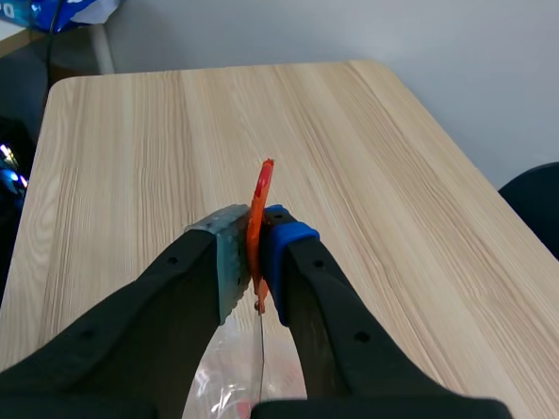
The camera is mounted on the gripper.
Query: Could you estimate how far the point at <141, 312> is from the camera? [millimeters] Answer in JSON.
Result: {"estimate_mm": 70}
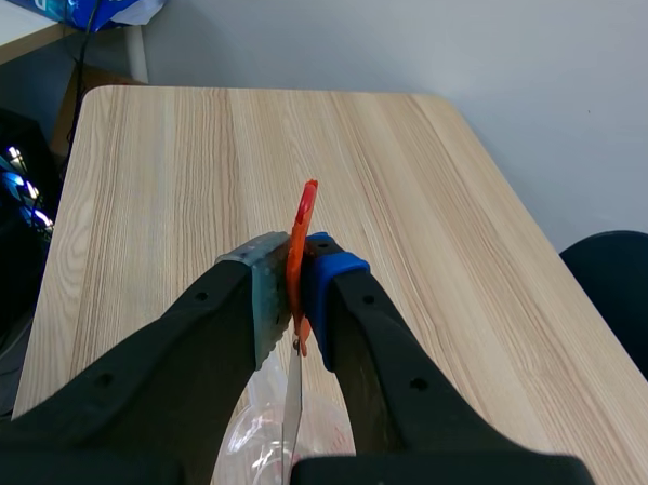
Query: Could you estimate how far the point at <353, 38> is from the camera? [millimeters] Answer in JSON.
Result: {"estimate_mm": 751}
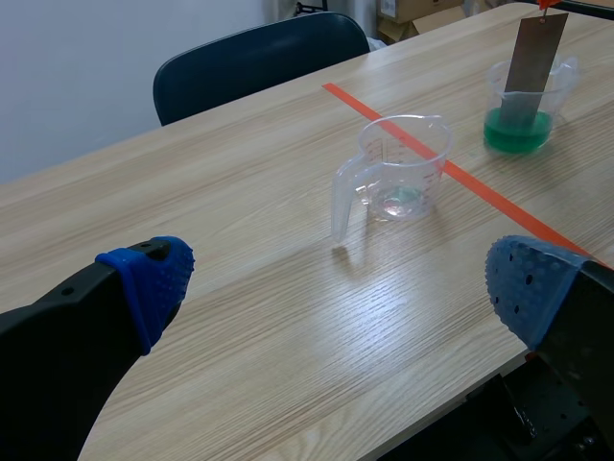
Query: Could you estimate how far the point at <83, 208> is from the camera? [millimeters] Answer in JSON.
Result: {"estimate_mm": 515}
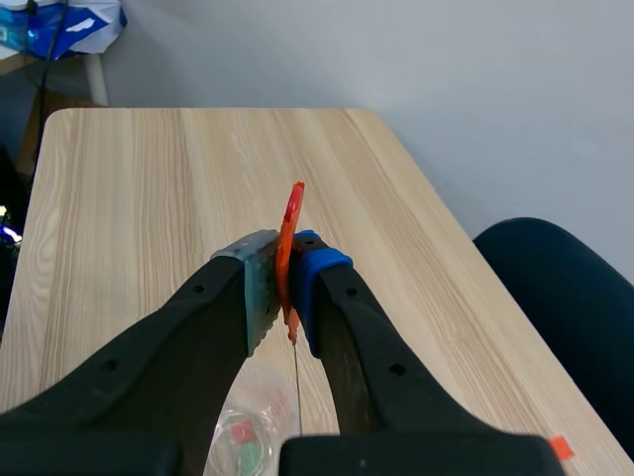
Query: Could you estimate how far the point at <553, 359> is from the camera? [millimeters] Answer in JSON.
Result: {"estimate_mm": 481}
